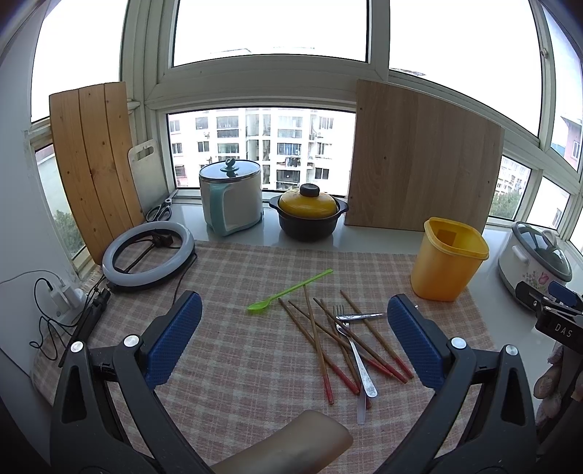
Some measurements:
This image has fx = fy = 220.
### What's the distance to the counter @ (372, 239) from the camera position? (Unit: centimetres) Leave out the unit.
58

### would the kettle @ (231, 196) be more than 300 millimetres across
No.

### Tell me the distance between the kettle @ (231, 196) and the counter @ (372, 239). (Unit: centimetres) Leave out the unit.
38

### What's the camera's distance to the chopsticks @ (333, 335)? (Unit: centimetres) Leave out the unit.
33

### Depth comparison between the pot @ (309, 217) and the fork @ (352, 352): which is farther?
pot

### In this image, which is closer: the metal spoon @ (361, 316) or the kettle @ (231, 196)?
metal spoon

